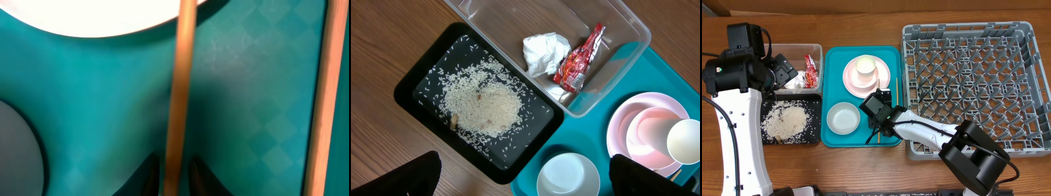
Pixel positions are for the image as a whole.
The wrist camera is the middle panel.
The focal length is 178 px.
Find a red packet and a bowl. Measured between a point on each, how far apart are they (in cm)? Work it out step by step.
Red packet: at (580, 62), depth ≈ 33.9 cm
Bowl: at (568, 175), depth ≈ 37.1 cm
Gap in the image plane ≈ 23.2 cm
Depth gap = 37.1 - 33.9 = 3.2 cm
Total distance = sqrt(gap in the image plane^2 + depth gap^2) = sqrt(23.2^2 + 3.2^2) = 23.4 cm
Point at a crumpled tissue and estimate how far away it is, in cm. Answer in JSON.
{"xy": [542, 52], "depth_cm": 31.7}
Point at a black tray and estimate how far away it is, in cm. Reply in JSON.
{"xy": [411, 86], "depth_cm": 33.8}
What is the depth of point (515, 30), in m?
0.358
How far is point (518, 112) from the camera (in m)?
0.363
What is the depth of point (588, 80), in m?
0.362
